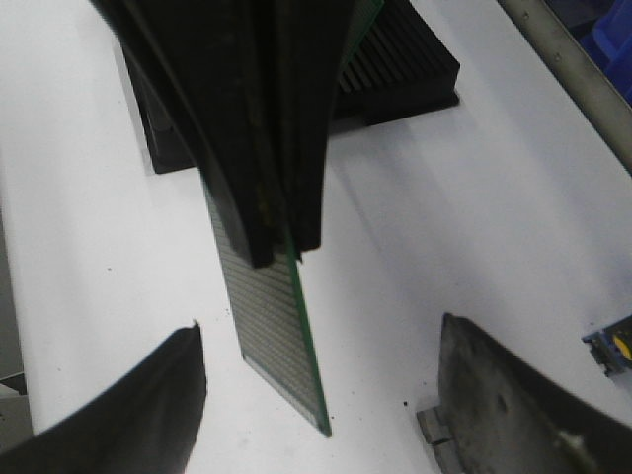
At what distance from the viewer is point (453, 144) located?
416 millimetres

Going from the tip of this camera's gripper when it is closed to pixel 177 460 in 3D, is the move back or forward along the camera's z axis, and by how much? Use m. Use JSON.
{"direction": "back", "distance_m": 0.022}

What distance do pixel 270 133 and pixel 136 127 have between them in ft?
1.030

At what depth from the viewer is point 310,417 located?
0.130 meters

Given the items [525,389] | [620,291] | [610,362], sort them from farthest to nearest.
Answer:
[620,291], [610,362], [525,389]

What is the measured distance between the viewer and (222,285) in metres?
0.332

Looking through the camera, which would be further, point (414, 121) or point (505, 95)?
point (505, 95)

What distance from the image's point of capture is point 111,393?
0.084 meters

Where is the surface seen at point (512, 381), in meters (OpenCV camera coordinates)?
(0.034, 0.026, 0.083)

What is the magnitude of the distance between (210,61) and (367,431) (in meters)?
0.273

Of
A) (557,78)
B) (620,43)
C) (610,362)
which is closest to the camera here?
(610,362)

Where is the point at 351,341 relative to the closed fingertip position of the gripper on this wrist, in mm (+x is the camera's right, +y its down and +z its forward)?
(22, 45, 210)

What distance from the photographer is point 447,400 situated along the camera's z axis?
0.362 ft

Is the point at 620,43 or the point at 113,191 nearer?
the point at 113,191

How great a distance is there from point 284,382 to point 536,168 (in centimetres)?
35.2

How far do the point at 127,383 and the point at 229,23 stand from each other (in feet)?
0.212

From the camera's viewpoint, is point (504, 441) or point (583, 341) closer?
point (504, 441)

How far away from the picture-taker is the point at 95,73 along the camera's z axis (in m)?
0.402

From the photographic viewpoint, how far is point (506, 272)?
365mm

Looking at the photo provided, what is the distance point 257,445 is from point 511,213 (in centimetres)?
25.7

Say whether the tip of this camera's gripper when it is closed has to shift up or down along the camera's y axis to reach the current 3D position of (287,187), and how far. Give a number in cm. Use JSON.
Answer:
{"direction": "up", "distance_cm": 4.0}

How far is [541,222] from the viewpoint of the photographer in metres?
0.390

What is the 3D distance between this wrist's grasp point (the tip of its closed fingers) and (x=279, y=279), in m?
0.022

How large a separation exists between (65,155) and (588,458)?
381 millimetres

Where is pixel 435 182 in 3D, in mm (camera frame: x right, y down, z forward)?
(100, -35, 396)

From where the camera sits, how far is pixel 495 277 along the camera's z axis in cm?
36.2

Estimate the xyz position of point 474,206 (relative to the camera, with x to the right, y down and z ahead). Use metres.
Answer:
(0.129, -0.015, 0.389)
